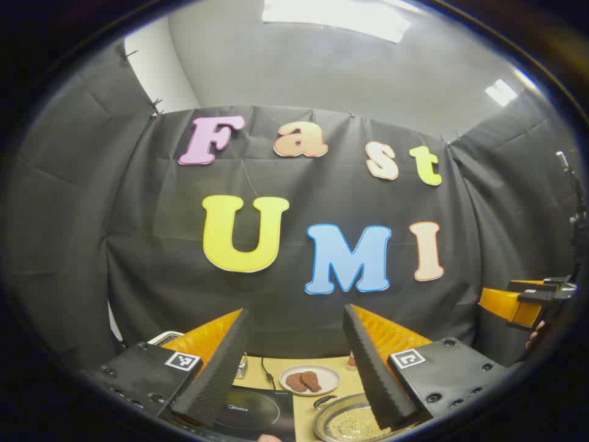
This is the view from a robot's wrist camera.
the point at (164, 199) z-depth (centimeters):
72.1
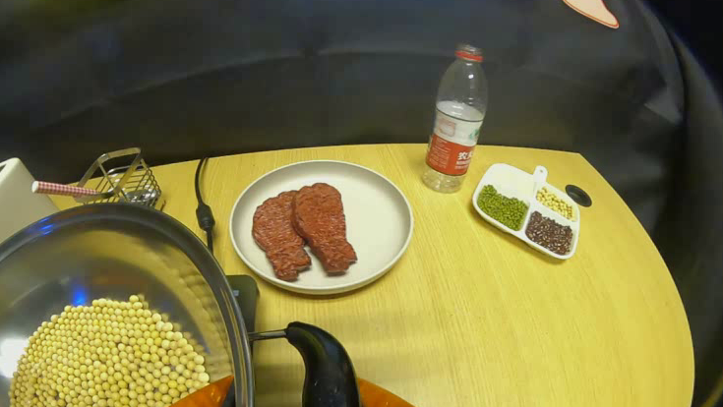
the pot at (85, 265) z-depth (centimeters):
16.2
